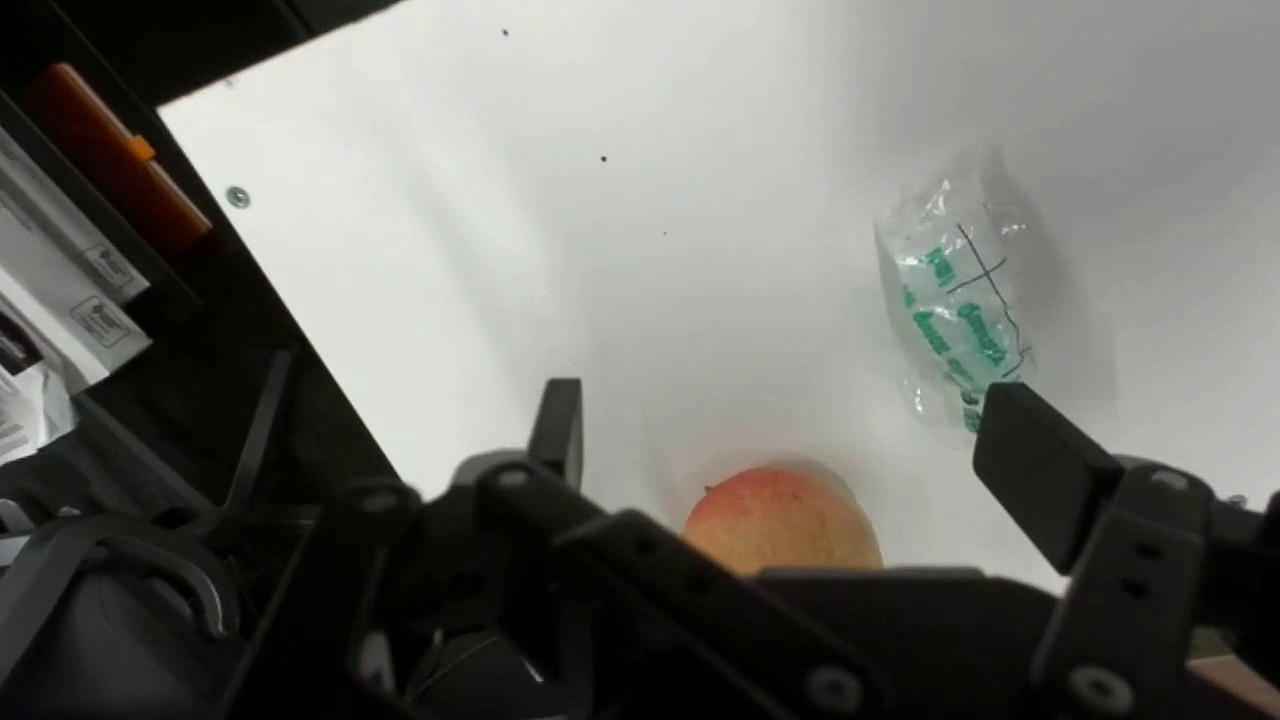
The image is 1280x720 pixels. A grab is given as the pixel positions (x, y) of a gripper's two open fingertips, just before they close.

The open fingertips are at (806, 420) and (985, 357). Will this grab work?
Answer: No

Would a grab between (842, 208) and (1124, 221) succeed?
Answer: No

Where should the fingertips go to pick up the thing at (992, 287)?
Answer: [[844, 339], [1074, 263]]

